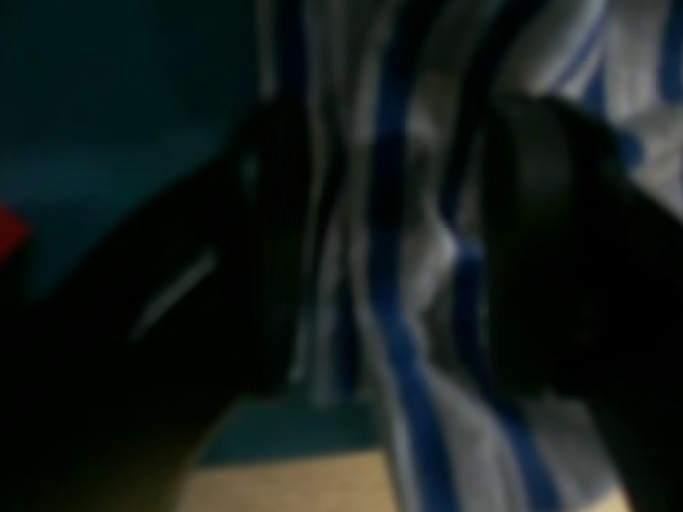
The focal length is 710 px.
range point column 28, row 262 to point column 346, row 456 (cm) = 7.8
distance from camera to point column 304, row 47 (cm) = 13.1
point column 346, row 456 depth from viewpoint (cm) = 16.4
